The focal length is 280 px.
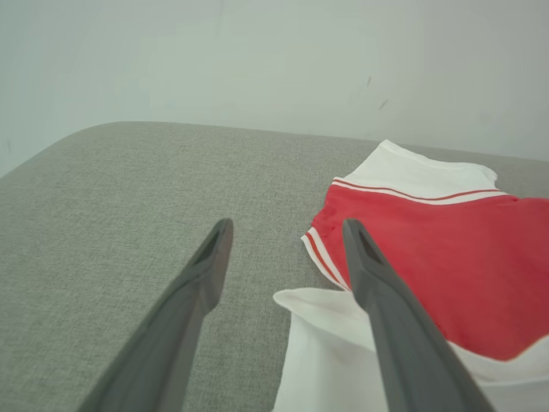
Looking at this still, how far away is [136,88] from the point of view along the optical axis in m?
0.453

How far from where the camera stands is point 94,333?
0.148 m

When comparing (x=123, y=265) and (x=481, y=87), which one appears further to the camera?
(x=481, y=87)

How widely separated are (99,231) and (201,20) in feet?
1.091

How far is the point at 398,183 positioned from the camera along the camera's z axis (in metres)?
0.245

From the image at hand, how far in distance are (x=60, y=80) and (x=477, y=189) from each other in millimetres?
598

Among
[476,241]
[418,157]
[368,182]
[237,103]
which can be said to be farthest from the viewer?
[237,103]

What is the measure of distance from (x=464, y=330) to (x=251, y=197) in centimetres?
17.1

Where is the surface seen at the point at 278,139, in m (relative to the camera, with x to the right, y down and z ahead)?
(0.005, -0.074, 0.316)

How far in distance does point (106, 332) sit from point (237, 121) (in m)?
0.388

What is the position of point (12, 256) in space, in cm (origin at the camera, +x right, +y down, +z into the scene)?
(-17.9, 3.5, 18.8)

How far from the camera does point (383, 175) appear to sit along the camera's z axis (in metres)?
0.259

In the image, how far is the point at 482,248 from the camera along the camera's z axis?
18.2cm

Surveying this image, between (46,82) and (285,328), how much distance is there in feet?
1.819

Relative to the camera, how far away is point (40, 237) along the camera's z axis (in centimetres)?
20.0

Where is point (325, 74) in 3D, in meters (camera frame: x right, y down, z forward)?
(0.078, -0.197, 0.419)

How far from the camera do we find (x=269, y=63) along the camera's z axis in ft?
1.368

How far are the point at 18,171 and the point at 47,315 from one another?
0.191 metres

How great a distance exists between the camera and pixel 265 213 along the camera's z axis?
219 millimetres

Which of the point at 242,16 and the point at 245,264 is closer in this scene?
the point at 245,264

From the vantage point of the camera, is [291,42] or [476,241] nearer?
[476,241]

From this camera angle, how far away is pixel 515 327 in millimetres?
140

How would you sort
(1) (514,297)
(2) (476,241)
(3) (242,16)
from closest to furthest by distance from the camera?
(1) (514,297), (2) (476,241), (3) (242,16)
